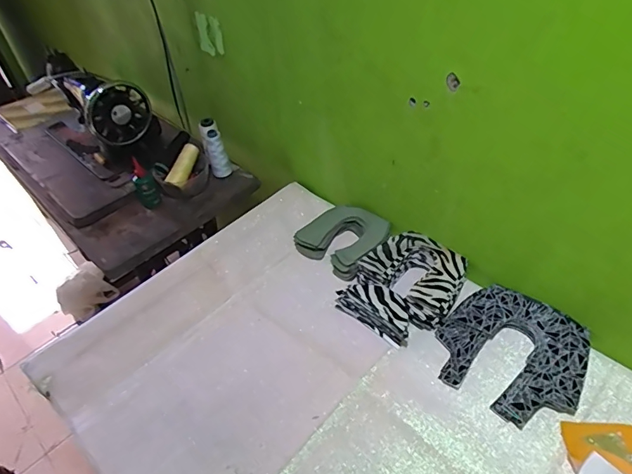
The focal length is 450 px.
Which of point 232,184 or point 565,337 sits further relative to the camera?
point 232,184

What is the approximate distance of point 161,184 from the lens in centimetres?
102.2

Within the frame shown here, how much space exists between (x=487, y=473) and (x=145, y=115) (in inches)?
38.79

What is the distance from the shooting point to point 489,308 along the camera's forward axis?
2.314 ft

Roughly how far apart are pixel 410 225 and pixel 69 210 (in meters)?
0.78

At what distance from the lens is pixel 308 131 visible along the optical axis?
3.063 feet

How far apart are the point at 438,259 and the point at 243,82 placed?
54.6 centimetres

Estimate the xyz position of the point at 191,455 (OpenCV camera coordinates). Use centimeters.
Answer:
(-17.1, 30.0, 61.7)

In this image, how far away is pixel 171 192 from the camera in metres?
1.04

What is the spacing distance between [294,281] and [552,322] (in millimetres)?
420

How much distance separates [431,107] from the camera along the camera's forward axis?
653 mm

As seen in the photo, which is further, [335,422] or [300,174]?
[300,174]

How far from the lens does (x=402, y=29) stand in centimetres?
60.4

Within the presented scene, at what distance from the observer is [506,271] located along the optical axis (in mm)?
721

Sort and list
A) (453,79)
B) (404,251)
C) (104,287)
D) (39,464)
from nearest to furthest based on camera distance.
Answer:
(453,79) < (404,251) < (39,464) < (104,287)

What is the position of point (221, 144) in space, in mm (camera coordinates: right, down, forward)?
(-217, -211, 1031)

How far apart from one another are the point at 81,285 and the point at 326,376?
140.5 centimetres

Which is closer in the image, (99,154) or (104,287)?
(99,154)

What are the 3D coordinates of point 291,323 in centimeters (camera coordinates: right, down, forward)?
(-4.1, 14.4, 74.7)

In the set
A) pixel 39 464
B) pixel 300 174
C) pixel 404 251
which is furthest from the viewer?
pixel 39 464

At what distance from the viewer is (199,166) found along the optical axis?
1043 mm

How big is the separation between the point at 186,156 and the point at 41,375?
1.754 feet

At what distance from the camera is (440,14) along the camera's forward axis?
0.55m
